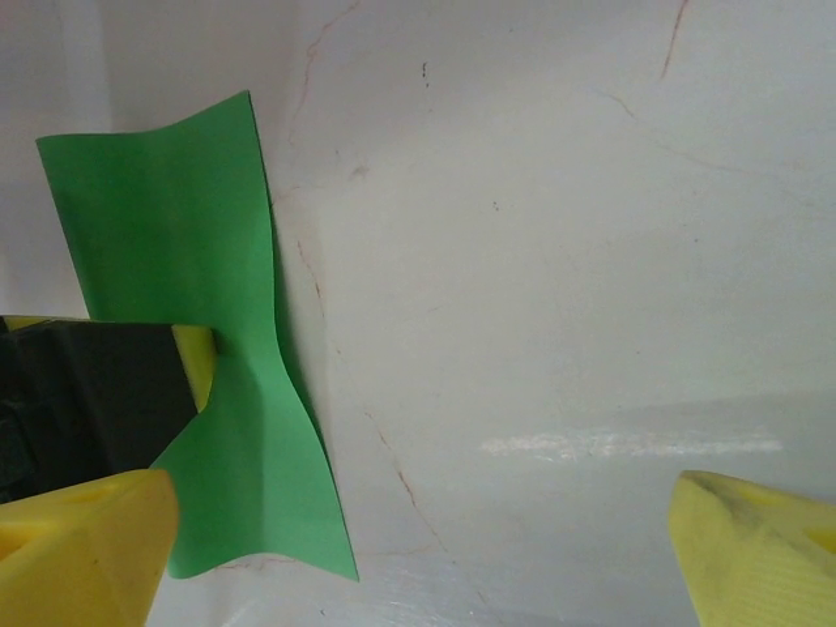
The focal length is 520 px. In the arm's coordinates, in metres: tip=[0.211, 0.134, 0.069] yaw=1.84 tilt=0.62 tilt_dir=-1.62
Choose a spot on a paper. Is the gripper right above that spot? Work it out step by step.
Paper: pixel (169, 222)
Where the gripper would land: (542, 387)
Offset right in the picture: about -0.173 m
Offset up in the picture: about 0.033 m
Picture right, in the arm's axes = (cos(yaw), sin(yaw)) = (cos(1.84), sin(1.84)) = (-0.266, 0.964)
Picture up, in the arm's axes = (-sin(yaw), cos(yaw)) = (-0.964, -0.266)
Move = offset right * picture right + offset up * picture up = -0.173 * (-0.266, 0.964) + 0.033 * (-0.964, -0.266) = (0.014, -0.176) m
Target = tip + move = (0.211, 0.134) + (0.014, -0.176) = (0.225, -0.042) m
Distance to move = sqrt(0.014^2 + (-0.176)^2) = 0.177 m
Lined up (within 0.02 m)? 0.177 >= 0.02, so no
